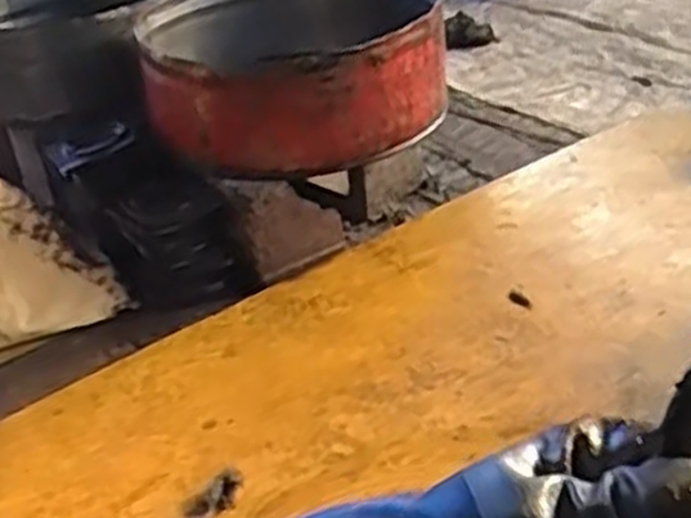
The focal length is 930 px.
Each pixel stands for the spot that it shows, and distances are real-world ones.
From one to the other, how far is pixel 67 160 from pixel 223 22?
0.439 m

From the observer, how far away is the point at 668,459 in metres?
0.361

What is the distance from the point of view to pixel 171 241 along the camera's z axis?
1.620 metres

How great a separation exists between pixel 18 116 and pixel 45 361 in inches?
21.69

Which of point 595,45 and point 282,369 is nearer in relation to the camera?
point 282,369

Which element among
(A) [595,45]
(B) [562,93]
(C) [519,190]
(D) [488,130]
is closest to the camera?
(C) [519,190]

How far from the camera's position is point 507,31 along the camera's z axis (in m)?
2.740

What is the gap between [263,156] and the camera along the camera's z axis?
1.560m

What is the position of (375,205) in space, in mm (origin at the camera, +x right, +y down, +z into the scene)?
(59, -108, 1886)

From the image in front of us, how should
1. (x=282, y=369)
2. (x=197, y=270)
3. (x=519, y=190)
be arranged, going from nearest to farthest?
(x=282, y=369), (x=197, y=270), (x=519, y=190)

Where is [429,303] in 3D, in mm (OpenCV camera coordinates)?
(143, 78, 1597)

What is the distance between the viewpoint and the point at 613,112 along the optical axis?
7.547 ft

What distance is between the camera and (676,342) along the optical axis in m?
1.485

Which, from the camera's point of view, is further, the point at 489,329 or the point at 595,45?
the point at 595,45

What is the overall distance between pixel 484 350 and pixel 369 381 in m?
0.197

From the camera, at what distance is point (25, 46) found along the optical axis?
5.652 feet

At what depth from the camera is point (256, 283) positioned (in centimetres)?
167.8

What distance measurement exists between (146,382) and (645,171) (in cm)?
112.4

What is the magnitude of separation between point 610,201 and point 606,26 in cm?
108.0

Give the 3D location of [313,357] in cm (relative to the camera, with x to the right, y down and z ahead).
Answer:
(-5.1, 15.7, 146.3)

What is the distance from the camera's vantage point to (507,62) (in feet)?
8.374

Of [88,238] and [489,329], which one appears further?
[88,238]

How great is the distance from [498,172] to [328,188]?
1.460 ft
